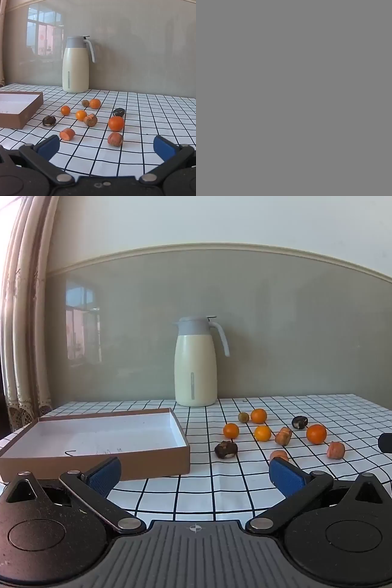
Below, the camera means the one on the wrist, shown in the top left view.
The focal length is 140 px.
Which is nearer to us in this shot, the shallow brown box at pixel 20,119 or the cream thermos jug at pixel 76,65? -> The shallow brown box.
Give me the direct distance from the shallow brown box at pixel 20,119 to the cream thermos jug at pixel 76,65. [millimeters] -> 388 mm.
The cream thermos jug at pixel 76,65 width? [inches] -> 5.1 in.
